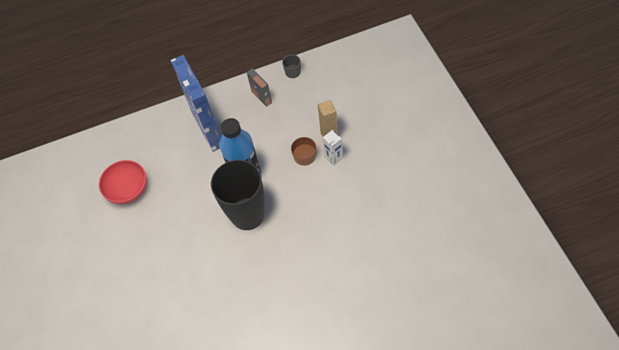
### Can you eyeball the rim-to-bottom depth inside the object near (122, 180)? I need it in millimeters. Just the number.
28

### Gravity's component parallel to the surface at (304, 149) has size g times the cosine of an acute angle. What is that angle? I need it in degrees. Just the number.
90

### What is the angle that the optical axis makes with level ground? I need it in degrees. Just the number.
61

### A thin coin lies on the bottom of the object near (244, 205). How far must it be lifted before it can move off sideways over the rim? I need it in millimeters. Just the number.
115

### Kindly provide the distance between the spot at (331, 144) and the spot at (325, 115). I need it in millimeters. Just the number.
51

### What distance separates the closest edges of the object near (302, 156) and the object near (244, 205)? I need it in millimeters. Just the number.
95

